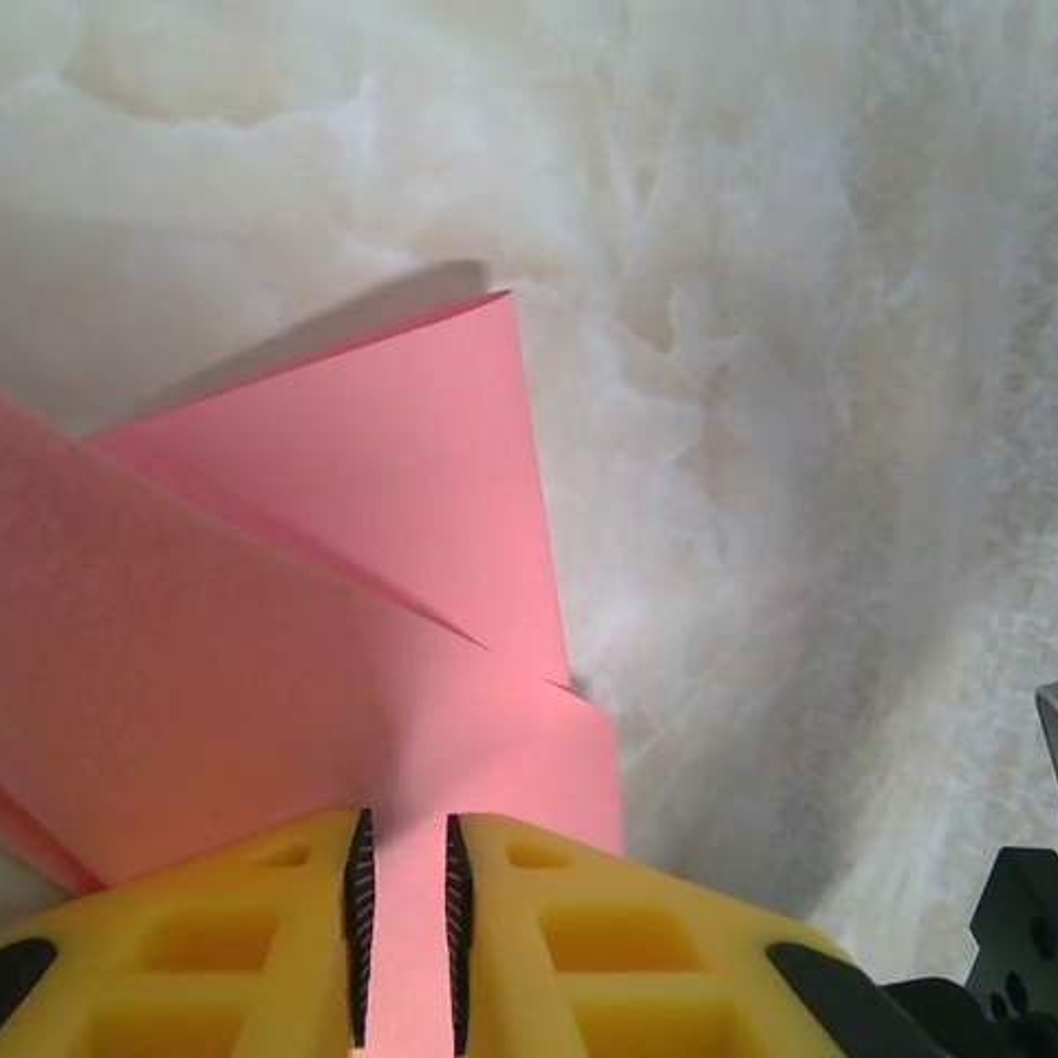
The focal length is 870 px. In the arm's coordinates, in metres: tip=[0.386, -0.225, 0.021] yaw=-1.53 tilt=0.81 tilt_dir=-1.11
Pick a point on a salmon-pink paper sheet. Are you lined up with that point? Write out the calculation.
Salmon-pink paper sheet: pixel (144, 644)
Spot straight below the gripper: (376, 835)
Error right in the picture ≈ -0.028 m
Error up in the picture ≈ 0.027 m
Picture right, in the arm's axes = (cos(yaw), sin(yaw)) = (cos(-1.53), sin(-1.53)) = (0.041, -0.999)
Picture up, in the arm's axes = (-sin(yaw), cos(yaw)) = (0.999, 0.041)
Move = error right · picture right + error up · picture up = -0.028 · (0.041, -0.999) + 0.027 · (0.999, 0.041) = (0.026, 0.029) m
Goal = tip + move = (0.386, -0.225) + (0.026, 0.029) = (0.412, -0.196) m
Distance to move = √(0.026² + 0.029²) = 0.039 m
Lined up (within 0.02 m)? 0.039 ≥ 0.02, so no
